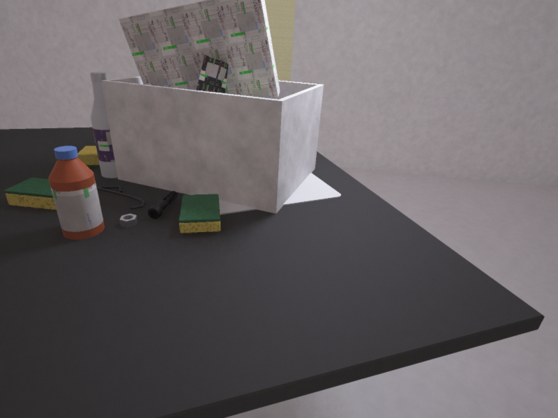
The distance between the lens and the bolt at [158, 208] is 63.8 cm.
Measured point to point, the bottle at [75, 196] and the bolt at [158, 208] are 14.0 cm apart.
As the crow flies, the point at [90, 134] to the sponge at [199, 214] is 75.8 cm.
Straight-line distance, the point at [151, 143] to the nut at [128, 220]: 20.2 cm.
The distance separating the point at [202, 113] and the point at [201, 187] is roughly 15.7 cm.
